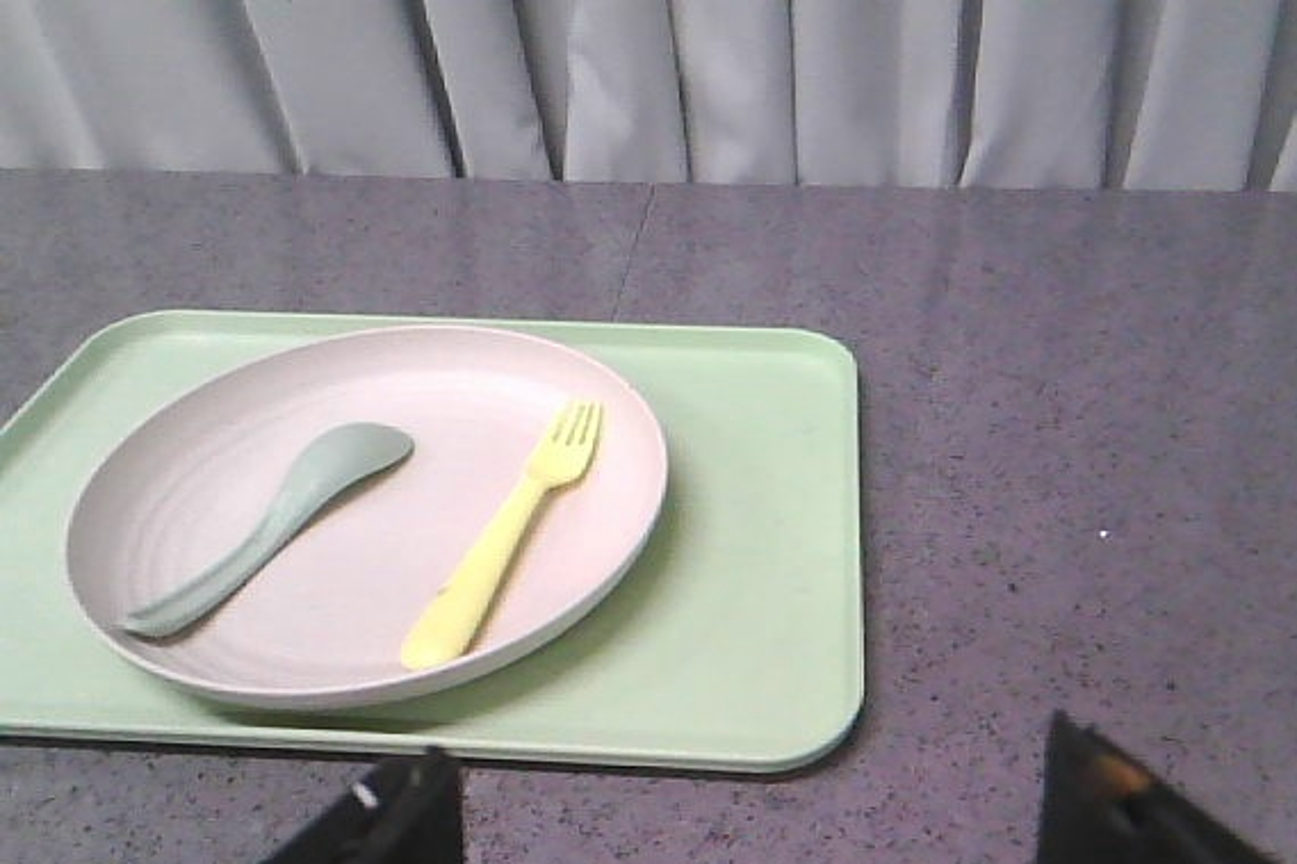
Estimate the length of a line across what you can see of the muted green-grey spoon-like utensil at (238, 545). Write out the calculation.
Actual size ~ 13.1 cm
Opposite edges: (130, 632), (386, 427)
Size in pixels = sqrt((386 - 130)**2 + (632 - 427)**2) = 328 px
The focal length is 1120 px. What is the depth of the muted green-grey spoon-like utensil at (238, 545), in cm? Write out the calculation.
Distance from the camera = focal length * actual size / size in pixels = 1120 * 13.1 / 328 = 44.7 cm
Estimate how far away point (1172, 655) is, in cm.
40.3
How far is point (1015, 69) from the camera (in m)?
0.66
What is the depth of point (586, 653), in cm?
40.5
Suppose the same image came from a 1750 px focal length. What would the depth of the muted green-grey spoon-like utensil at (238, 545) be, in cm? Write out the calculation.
Distance from the camera = focal length * actual size / size in pixels = 1750 * 13.1 / 328 = 69.9 cm
